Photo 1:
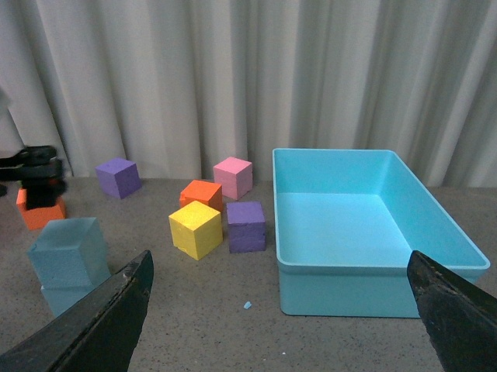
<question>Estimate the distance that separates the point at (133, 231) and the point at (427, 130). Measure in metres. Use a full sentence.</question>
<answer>The Euclidean distance from the point at (133, 231) to the point at (427, 130) measures 0.657 metres.</answer>
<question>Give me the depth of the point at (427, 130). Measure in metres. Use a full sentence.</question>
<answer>In camera coordinates, the point at (427, 130) has a depth of 0.690 metres.</answer>
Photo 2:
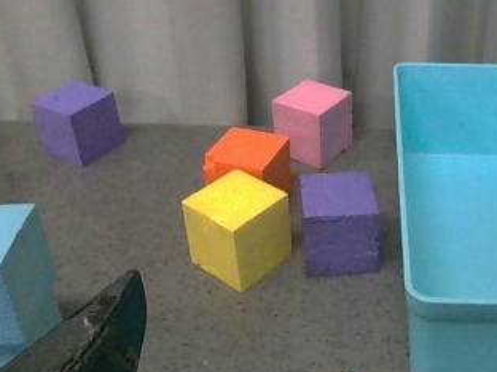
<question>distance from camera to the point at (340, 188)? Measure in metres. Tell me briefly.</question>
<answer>The depth at the point at (340, 188) is 0.500 metres.</answer>
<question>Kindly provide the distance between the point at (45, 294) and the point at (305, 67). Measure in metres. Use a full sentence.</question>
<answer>Taking depth into account, the point at (45, 294) and the point at (305, 67) are 0.380 metres apart.</answer>
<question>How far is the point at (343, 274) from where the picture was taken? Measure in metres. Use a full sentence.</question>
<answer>From where the picture was taken, the point at (343, 274) is about 0.503 metres away.</answer>
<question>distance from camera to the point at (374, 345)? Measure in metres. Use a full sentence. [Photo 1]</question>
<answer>The distance from the camera to the point at (374, 345) is 0.364 metres.</answer>
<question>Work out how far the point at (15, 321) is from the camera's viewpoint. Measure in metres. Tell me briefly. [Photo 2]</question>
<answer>The point at (15, 321) sits 0.389 metres from the camera.</answer>
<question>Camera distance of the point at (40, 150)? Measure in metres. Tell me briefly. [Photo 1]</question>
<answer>The point at (40, 150) is at a depth of 0.296 metres.</answer>
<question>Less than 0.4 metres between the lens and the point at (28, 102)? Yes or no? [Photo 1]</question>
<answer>no</answer>
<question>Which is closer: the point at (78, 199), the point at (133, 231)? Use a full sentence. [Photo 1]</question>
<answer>From the camera's viewpoint, the closer of the point at (78, 199) and the point at (133, 231) is the point at (133, 231).</answer>
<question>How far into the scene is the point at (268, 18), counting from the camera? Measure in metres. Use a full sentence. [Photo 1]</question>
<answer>Seen from the camera, the point at (268, 18) lies at a depth of 0.591 metres.</answer>
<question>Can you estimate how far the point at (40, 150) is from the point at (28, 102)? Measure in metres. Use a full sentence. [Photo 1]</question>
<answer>The distance of the point at (28, 102) from the point at (40, 150) is about 0.432 metres.</answer>
